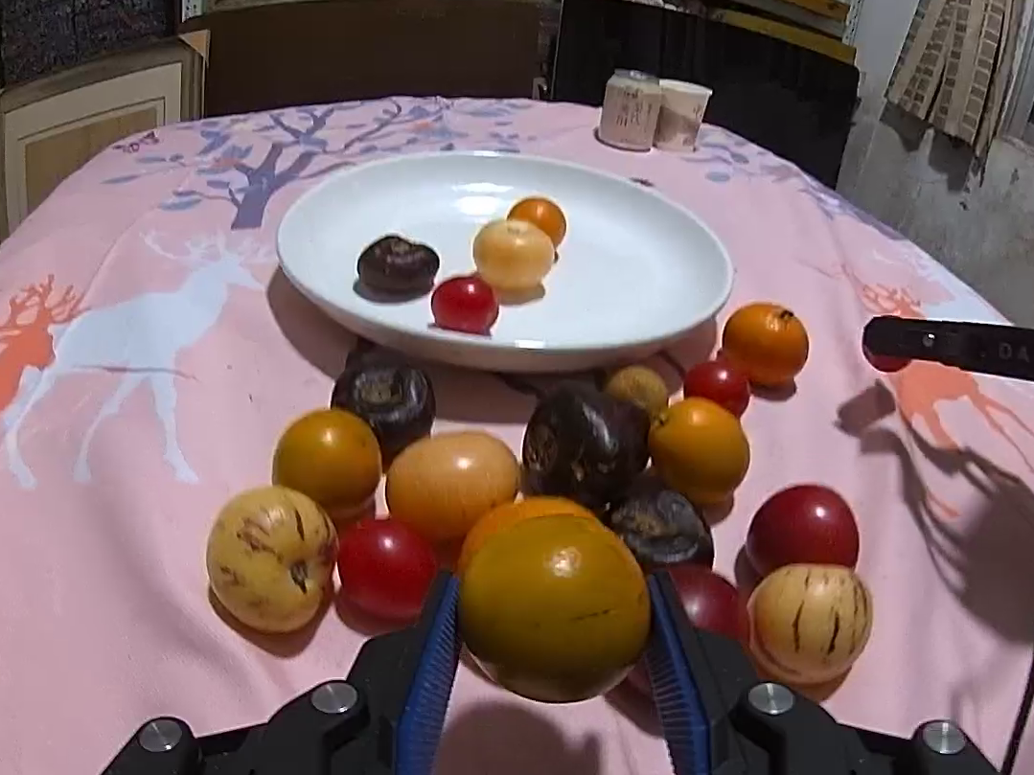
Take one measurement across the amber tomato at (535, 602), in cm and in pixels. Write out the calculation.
True size ≈ 3.7 cm
Edges: (460, 609), (647, 592)
Size in the image = √((647 − 460)² + (609 − 592)²) = 188 px
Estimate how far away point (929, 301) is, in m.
0.43
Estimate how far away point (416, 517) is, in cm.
17.2
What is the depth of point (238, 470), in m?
0.20
